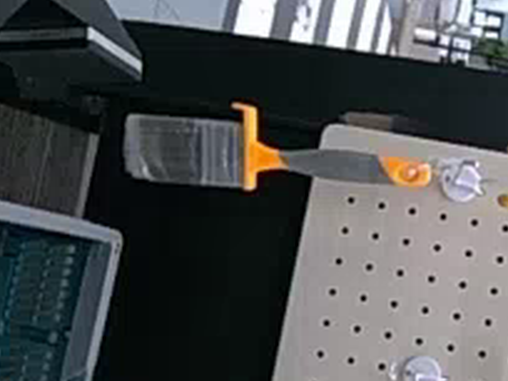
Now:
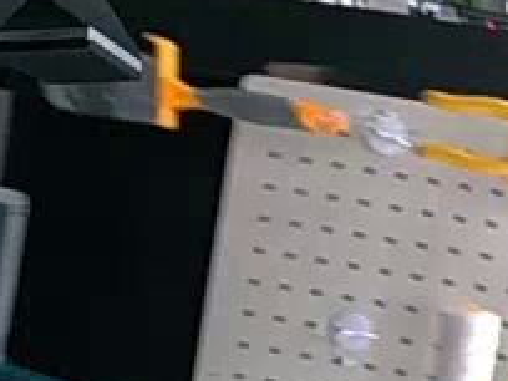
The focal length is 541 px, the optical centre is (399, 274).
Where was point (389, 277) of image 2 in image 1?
[460, 321]
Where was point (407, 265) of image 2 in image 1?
[478, 310]
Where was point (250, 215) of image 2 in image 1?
[324, 257]
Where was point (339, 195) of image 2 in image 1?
[413, 240]
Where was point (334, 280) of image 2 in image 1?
[406, 322]
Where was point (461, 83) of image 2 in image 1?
out of view
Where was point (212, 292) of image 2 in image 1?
[285, 332]
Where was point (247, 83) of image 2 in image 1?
[330, 135]
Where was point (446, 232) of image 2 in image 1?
out of view
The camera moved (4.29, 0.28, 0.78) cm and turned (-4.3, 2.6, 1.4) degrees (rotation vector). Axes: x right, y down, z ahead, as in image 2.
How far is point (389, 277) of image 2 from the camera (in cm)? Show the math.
Same point in image 1: (460, 321)
Lens distortion: small
With the camera's turn undone = (460, 321) rotated by (4.3, -2.6, -1.4) degrees = (436, 279)
Shift in x = 436 - 389 = 47 px
Pixels from centre = 436 - 399 = 37 px
Depth = (focal length × move right - pixels from centre × move ahead) / shift = (541 × 4.29 - 37 × 0.78) / 47 = (2320.89 - 28.86) / 47 = 2292.03 / 47 = 48.8 cm
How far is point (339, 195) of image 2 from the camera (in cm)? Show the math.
Same point in image 1: (413, 240)
Lens distortion: small
With the camera's turn undone = (413, 240) rotated by (4.3, -2.6, -1.4) degrees = (387, 199)
Shift in x = 387 - 339 = 48 px
Pixels from centre = 387 - 399 = -12 px
Depth = (focal length × move right - pixels from centre × move ahead) / shift = (541 × 4.29 - (-12) × 0.78) / 48 = (2320.89 - (-9.36)) / 48 = 2330.25 / 48 = 48.5 cm
